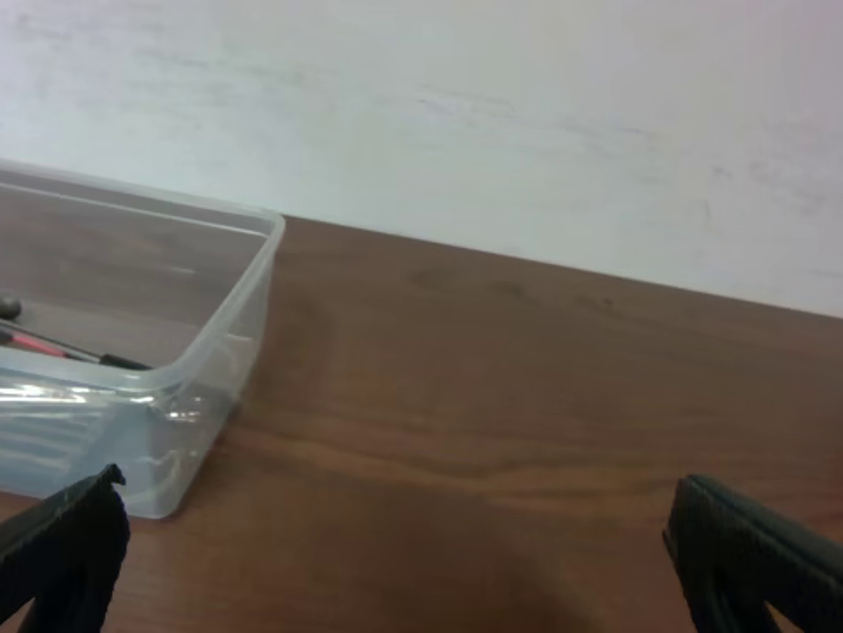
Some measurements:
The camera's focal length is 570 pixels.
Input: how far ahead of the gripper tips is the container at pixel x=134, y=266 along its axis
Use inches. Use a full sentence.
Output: Counting only the direction the gripper points, the container at pixel x=134, y=266 is ahead of the jaw tips by 12.1 inches.
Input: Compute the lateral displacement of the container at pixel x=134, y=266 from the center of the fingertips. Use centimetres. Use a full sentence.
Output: To line the gripper up with the container at pixel x=134, y=266, it needs to move 18.5 centimetres to the left.
